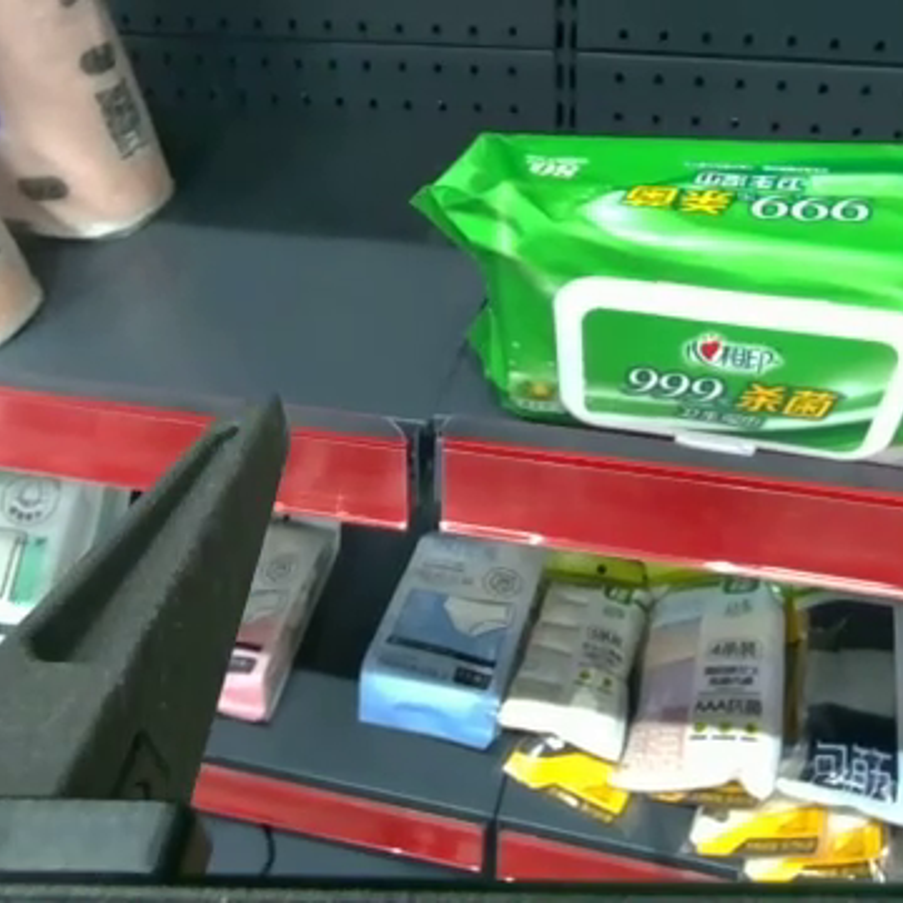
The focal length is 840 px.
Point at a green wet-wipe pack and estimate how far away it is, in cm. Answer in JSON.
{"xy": [751, 289], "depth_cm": 24.9}
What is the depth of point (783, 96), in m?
0.491
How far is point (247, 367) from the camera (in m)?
0.374
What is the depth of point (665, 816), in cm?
62.6
